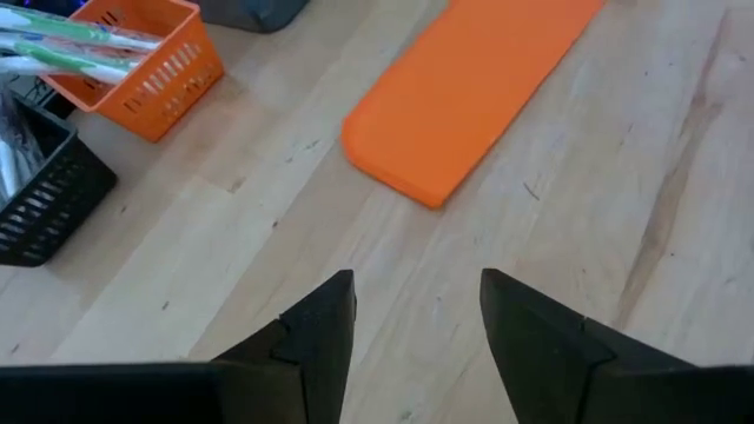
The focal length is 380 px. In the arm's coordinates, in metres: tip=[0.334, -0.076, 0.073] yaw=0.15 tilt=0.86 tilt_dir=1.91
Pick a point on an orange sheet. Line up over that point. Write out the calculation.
Orange sheet: at (430, 118)
Spot straight below the gripper: (440, 337)
Error right in the picture: about 0.004 m
Error up in the picture: about 0.135 m
Picture right, in the arm's axes = (cos(yaw), sin(yaw)) = (cos(0.15), sin(0.15)) = (0.989, 0.149)
Picture up, in the arm's axes = (-sin(yaw), cos(yaw)) = (-0.149, 0.989)
Move = error right * picture right + error up * picture up = 0.004 * (0.989, 0.149) + 0.135 * (-0.149, 0.989) = (-0.016, 0.134) m
New position = tip + move = (0.334, -0.076) + (-0.016, 0.134) = (0.318, 0.058) m
Length of the move = sqrt((-0.016)^2 + 0.134^2) = 0.135 m
Already lined up (within 0.02 m)? 0.135 >= 0.02, so no
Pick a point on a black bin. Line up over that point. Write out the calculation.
Black bin: at (53, 204)
Spot straight below the gripper: (440, 337)
Error right in the picture: about -0.262 m
Error up in the picture: about 0.098 m
Picture right, in the arm's axes = (cos(yaw), sin(yaw)) = (cos(0.15), sin(0.15)) = (0.989, 0.149)
Picture up, in the arm's axes = (-sin(yaw), cos(yaw)) = (-0.149, 0.989)
Move = error right * picture right + error up * picture up = -0.262 * (0.989, 0.149) + 0.098 * (-0.149, 0.989) = (-0.274, 0.058) m
New position = tip + move = (0.334, -0.076) + (-0.274, 0.058) = (0.060, -0.018) m
Length of the move = sqrt((-0.274)^2 + 0.058^2) = 0.280 m
Already lined up (within 0.02 m)? 0.280 >= 0.02, so no
